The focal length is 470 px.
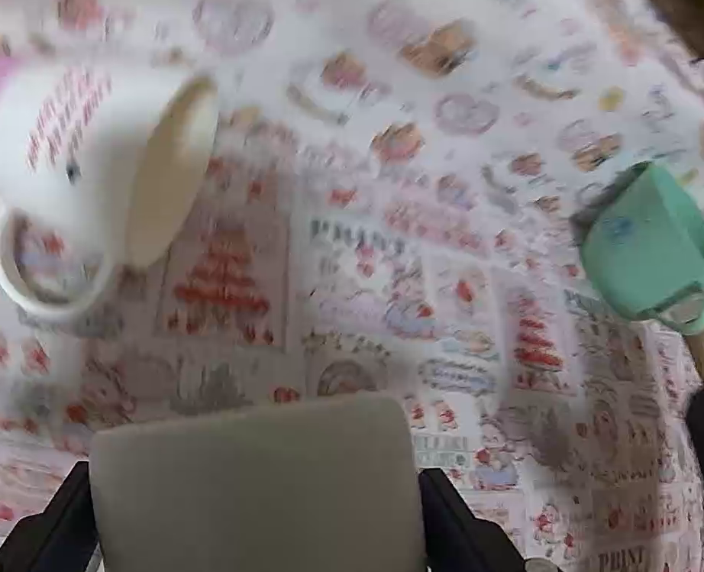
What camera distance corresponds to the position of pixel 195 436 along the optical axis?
85 millimetres

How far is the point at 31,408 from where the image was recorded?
13.3 cm

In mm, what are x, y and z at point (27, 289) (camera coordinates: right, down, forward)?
(-119, -2, 145)

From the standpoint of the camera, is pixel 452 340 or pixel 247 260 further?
pixel 452 340

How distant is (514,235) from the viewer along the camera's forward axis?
0.950ft

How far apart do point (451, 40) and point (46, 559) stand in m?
0.24

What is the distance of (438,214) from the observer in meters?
0.27

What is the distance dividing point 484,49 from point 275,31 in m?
0.10

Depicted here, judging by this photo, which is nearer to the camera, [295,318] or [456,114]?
[295,318]

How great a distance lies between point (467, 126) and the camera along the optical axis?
24.8 centimetres

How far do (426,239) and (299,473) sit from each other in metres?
0.18

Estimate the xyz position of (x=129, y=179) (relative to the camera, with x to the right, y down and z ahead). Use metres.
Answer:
(-0.064, -0.033, 0.125)

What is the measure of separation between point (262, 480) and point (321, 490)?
1.2 cm

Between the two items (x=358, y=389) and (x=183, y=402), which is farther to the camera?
(x=358, y=389)

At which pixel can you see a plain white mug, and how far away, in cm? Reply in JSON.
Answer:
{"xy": [266, 570], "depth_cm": 7.5}

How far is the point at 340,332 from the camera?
0.20 m

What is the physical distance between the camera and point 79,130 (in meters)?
0.12

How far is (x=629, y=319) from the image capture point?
11.78 inches

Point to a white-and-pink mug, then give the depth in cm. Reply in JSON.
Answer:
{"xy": [75, 143], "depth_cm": 12.2}
